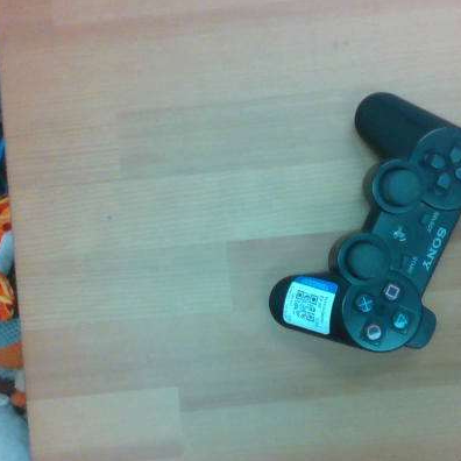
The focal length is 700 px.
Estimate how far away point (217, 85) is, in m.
0.401
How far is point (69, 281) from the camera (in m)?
0.402
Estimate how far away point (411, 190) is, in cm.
34.6
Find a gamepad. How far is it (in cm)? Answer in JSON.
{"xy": [432, 172], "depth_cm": 34.9}
